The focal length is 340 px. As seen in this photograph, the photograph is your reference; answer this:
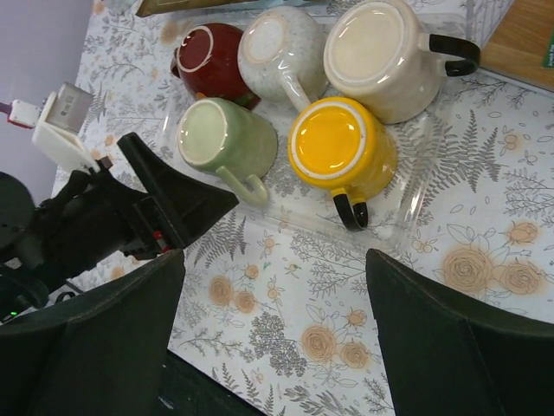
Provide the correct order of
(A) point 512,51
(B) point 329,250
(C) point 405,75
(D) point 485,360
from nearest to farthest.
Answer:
1. (D) point 485,360
2. (C) point 405,75
3. (A) point 512,51
4. (B) point 329,250

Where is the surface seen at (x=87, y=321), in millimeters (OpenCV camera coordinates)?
(-42, 24, 74)

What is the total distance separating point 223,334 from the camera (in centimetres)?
44.2

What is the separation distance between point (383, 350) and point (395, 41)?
0.792ft

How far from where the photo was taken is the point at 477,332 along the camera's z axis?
6.5cm

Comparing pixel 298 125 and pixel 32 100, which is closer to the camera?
pixel 298 125

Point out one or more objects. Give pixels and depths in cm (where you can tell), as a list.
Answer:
- black handle (345,211): 30.7 cm
- clear tray (414,184)

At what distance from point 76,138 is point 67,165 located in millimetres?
23

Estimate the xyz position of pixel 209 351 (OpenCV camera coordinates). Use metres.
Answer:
(-0.091, 0.186, 0.452)

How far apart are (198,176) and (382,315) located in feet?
1.31

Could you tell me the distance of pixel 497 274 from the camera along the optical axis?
29.9 cm

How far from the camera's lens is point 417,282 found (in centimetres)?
10.2

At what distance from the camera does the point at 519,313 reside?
11.37 inches

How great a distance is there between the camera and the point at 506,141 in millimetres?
303

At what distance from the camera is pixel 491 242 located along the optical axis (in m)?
0.30

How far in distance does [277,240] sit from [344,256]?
0.278 ft

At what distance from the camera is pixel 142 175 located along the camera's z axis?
0.883ft

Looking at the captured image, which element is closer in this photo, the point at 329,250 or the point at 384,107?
the point at 384,107
